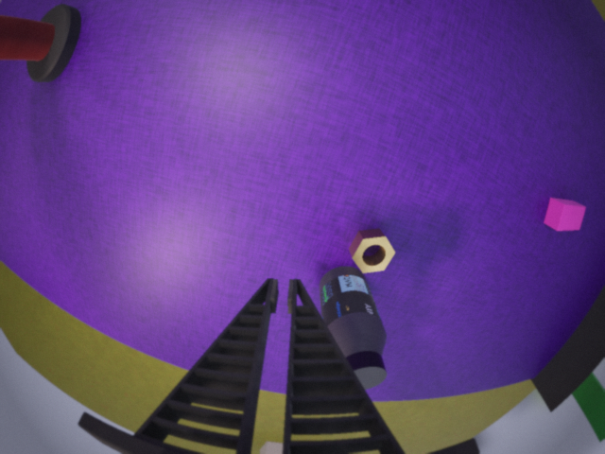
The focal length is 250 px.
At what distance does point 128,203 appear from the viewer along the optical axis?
0.628ft

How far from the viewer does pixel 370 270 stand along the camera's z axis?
0.20 meters

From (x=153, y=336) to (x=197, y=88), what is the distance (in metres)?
0.30

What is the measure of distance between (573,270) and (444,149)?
0.40 m

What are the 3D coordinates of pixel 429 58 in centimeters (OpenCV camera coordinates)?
(10.1, -13.4, 14.5)

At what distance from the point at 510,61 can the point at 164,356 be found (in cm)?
54.4

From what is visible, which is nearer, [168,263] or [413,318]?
[168,263]

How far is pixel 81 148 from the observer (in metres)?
0.17

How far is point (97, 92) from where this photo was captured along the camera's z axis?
5.79 inches

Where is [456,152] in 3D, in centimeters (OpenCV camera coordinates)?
(13.2, -6.4, 17.6)

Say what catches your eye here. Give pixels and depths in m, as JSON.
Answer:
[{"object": "bottle", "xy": [354, 323], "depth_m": 0.152}, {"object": "nut", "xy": [375, 258], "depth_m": 0.206}, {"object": "block", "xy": [564, 215], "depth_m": 0.171}]

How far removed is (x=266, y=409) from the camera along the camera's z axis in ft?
4.81

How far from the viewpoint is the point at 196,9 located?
12.8 cm

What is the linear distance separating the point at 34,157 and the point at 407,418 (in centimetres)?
274.8

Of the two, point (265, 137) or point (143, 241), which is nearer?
point (265, 137)

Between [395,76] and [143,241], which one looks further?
[143,241]

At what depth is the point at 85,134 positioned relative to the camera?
0.16 metres

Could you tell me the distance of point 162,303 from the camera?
0.24 m
